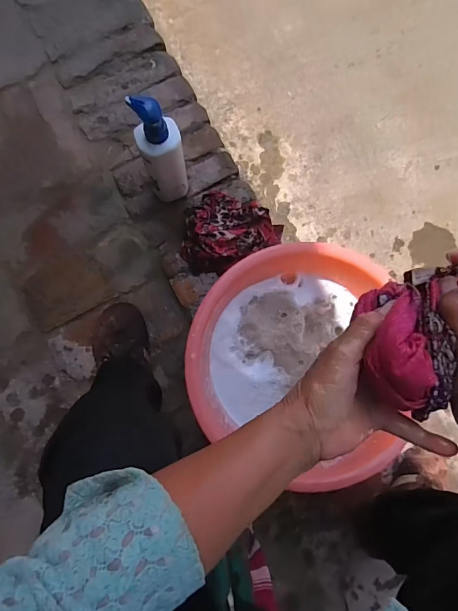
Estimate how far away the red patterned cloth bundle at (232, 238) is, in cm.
72.3
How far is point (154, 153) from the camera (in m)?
0.616
